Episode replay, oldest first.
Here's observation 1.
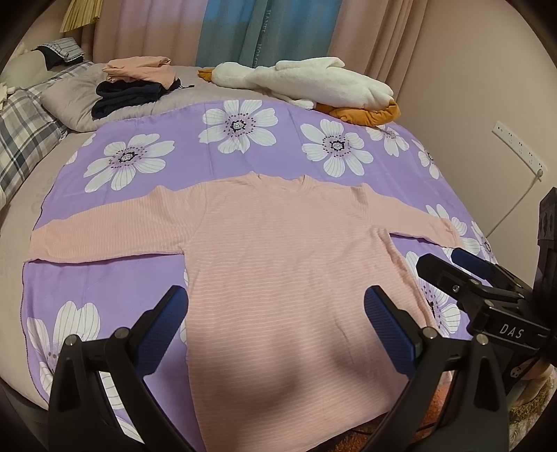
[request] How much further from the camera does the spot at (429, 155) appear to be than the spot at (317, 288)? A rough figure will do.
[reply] 49 cm
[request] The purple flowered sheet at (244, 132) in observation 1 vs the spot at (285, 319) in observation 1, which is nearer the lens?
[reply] the spot at (285, 319) in observation 1
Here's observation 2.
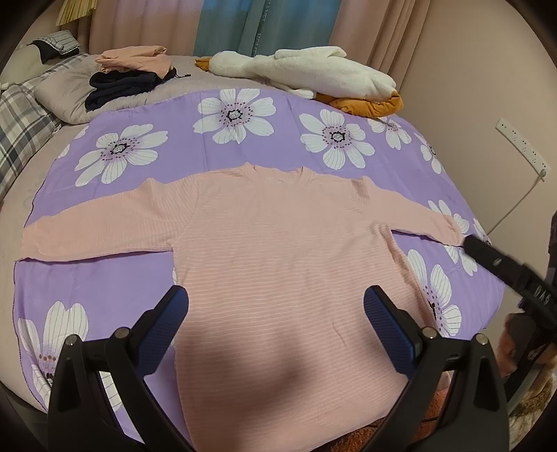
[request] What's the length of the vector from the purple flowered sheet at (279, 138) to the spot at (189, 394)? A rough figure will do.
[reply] 54 cm
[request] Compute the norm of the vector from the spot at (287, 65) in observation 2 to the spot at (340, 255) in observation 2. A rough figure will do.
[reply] 67 cm
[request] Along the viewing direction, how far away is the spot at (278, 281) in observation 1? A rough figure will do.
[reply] 29 cm
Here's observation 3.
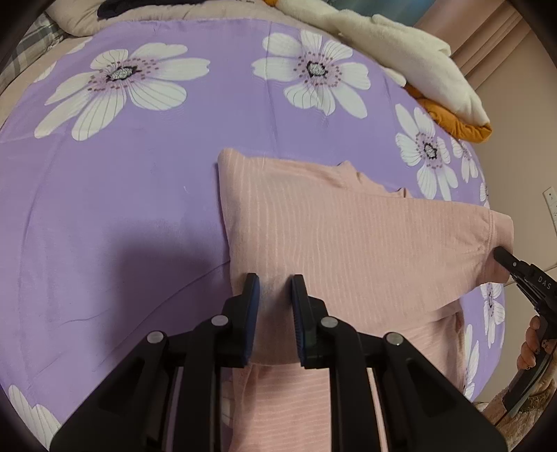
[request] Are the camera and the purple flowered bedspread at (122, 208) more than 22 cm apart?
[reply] no
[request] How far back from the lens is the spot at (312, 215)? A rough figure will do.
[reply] 18 cm
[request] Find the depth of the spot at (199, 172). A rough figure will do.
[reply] 17 cm
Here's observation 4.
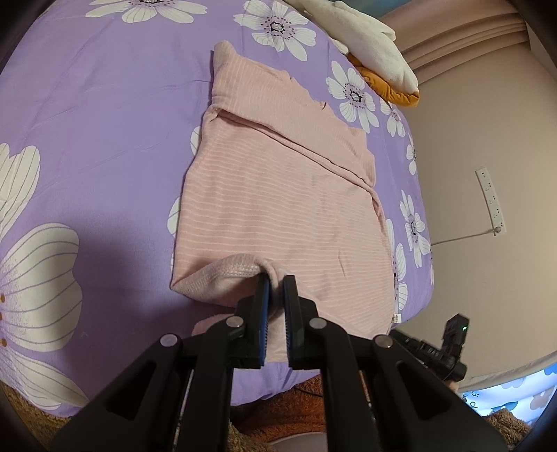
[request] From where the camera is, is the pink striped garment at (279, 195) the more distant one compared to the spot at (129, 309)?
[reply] yes
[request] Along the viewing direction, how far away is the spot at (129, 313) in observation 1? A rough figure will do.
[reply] 21 cm
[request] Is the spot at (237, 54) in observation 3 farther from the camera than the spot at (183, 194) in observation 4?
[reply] yes
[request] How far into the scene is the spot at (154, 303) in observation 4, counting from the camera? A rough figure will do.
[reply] 12 cm
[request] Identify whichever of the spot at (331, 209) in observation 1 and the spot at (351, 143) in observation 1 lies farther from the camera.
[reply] the spot at (351, 143) in observation 1
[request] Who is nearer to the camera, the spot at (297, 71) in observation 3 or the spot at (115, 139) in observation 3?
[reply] the spot at (115, 139) in observation 3
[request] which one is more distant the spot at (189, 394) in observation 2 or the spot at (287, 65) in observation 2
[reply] the spot at (287, 65) in observation 2
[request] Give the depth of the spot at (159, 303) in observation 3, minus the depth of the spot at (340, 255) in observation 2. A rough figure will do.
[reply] -20 cm
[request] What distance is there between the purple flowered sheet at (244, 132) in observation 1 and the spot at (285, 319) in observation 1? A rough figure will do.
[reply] 50 cm
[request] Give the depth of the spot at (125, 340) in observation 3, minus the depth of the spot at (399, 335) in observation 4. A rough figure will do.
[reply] -20 cm
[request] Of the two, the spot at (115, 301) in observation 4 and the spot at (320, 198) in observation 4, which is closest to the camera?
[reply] the spot at (115, 301) in observation 4
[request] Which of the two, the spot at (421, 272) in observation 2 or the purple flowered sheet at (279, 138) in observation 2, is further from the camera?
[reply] the purple flowered sheet at (279, 138) in observation 2
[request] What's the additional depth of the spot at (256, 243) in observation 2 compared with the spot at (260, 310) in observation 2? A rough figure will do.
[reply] 6 cm
